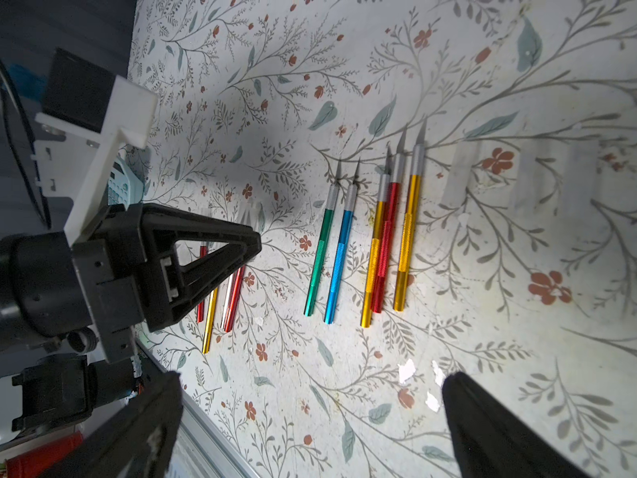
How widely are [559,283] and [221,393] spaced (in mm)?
343

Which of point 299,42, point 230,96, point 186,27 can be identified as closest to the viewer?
point 299,42

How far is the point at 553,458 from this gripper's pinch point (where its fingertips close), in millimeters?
63

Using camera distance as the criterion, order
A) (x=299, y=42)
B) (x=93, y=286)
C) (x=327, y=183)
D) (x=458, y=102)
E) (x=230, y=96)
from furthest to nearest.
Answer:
(x=230, y=96), (x=299, y=42), (x=327, y=183), (x=458, y=102), (x=93, y=286)

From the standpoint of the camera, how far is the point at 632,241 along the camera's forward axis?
0.442 ft

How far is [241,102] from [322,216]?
0.615 ft

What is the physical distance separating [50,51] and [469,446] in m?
0.814

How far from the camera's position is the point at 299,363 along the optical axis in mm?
257

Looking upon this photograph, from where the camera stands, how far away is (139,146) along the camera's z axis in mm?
153

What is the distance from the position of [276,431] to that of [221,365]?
10.1 cm

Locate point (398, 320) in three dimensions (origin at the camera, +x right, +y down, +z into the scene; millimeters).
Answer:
(60, 57, 203)

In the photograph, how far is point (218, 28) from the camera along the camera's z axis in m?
0.368

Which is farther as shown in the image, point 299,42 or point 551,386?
point 299,42

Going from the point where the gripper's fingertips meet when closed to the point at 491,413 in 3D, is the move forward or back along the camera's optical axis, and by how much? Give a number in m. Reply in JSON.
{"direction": "back", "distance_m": 0.023}

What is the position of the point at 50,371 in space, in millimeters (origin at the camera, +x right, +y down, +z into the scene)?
(-362, 167, 361)

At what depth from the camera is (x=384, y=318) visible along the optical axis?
20.9cm

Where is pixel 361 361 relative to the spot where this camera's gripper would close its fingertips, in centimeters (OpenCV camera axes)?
(3.5, 4.4, 12.3)

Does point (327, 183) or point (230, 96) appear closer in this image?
point (327, 183)

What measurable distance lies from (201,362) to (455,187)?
35.3cm

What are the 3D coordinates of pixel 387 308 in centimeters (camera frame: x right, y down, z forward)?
(5.3, 5.0, 20.8)

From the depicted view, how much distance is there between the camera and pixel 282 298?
0.273m

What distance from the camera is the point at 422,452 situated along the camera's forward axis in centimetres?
18.9

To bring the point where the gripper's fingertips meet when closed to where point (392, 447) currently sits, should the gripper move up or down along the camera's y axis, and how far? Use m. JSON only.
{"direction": "down", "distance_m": 0.095}

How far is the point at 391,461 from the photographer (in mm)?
202

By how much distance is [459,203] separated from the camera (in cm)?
17.8

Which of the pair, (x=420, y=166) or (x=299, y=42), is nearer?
(x=420, y=166)

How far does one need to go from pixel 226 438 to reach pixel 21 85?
34.6cm
